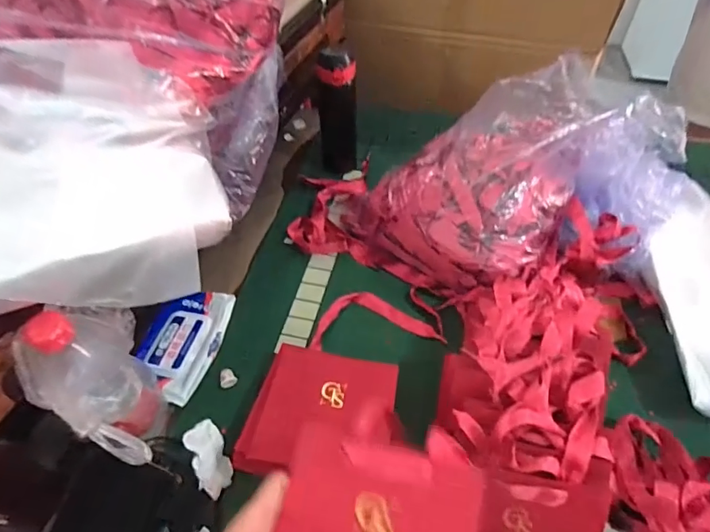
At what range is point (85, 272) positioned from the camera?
1.149ft

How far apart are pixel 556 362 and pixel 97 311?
0.459 m

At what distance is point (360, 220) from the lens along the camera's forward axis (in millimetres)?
726

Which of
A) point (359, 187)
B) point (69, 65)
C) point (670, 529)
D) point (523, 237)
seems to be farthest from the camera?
point (359, 187)

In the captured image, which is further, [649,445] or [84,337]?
[649,445]

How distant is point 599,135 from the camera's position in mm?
659

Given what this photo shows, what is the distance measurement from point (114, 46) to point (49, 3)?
0.152 meters

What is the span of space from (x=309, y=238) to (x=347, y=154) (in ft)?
0.646

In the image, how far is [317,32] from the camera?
0.802 meters

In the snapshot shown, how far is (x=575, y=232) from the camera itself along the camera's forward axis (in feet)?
2.048

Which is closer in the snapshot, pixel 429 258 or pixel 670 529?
pixel 670 529

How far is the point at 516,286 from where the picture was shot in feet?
1.738

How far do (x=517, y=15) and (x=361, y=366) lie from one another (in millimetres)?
713

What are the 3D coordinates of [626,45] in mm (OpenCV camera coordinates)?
(1269, -1031, 2181)

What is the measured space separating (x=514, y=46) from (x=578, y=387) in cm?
70.2

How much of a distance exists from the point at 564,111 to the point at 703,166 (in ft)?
1.126

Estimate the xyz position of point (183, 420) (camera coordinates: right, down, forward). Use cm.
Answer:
(-20.6, 18.6, 55.0)

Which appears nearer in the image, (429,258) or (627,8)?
(429,258)

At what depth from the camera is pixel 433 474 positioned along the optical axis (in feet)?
1.089

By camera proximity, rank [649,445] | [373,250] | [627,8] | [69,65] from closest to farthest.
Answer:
[69,65] → [649,445] → [373,250] → [627,8]

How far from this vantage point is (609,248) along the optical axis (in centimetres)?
61.8

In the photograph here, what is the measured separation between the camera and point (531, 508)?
40.9cm

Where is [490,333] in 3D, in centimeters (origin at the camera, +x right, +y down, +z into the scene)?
(14.5, 7.3, 49.4)
